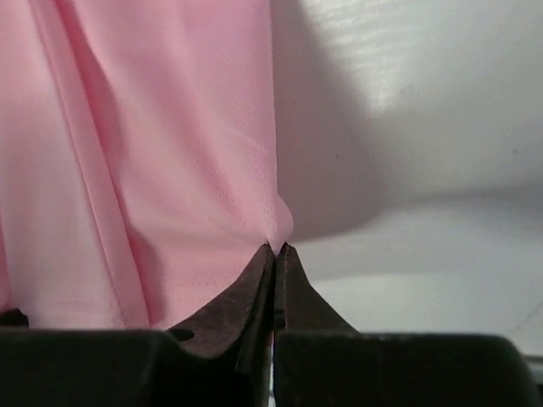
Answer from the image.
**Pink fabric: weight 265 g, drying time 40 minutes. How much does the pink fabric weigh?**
265 g

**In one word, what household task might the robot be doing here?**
Folding

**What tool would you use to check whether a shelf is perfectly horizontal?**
A spirit level

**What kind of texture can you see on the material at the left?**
It has a fine, dotted mesh-like texture.

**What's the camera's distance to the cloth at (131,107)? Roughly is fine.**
About 189 mm from the camera.

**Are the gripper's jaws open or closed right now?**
The gripper looks closed, with its two tips pinched together.

